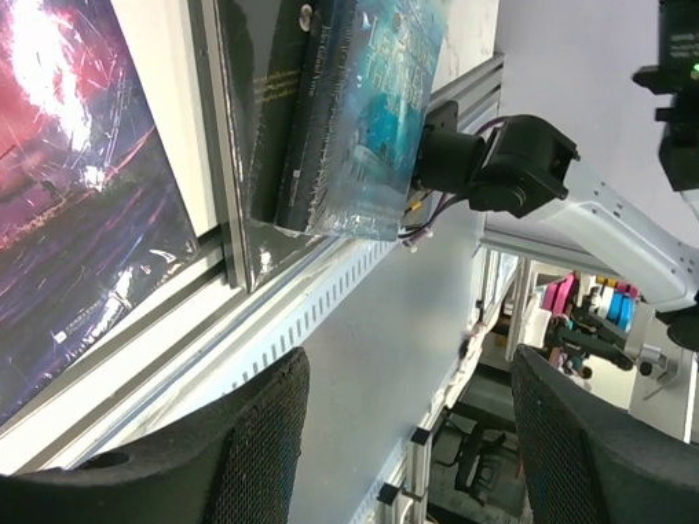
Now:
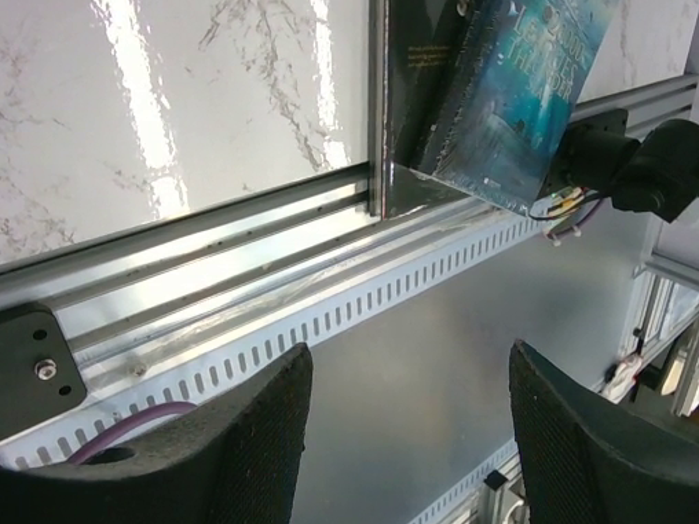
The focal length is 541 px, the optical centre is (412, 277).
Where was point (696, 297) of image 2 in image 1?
[517, 256]
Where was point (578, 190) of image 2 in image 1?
[426, 191]
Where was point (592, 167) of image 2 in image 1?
[443, 169]
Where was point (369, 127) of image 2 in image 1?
[214, 183]
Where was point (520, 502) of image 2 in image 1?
[410, 502]
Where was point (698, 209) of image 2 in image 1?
[553, 208]
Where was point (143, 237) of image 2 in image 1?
out of view
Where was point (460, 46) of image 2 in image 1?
[311, 70]
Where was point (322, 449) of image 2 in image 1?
out of view
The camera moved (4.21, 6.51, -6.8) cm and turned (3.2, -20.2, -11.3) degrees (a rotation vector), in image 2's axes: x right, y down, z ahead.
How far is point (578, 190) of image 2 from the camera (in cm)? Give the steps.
Same point in image 1: (426, 191)
Lens distortion: small
With the camera's turn undone = (426, 191) rotated by (-3.2, 20.2, 11.3) degrees = (640, 241)
Shift in x = 640 - 578 = 62 px
Pixels from centre = 640 - 412 = 228 px
Depth = (focal length * move right - pixels from centre * move ahead) / shift = (541 * 4.21 - 228 * (-6.8)) / 62 = (2277.61 - (-1550.4)) / 62 = 3828.01 / 62 = 61.7 cm
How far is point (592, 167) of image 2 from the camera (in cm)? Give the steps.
Same point in image 1: (443, 169)
Lens distortion: small
With the camera's turn undone = (443, 169) rotated by (-3.2, 20.2, 11.3) degrees = (665, 220)
Shift in x = 665 - 592 = 73 px
Pixels from centre = 665 - 412 = 253 px
Depth = (focal length * move right - pixels from centre * move ahead) / shift = (541 * 4.21 - 253 * (-6.8)) / 73 = (2277.61 - (-1720.4)) / 73 = 3998.01 / 73 = 54.8 cm
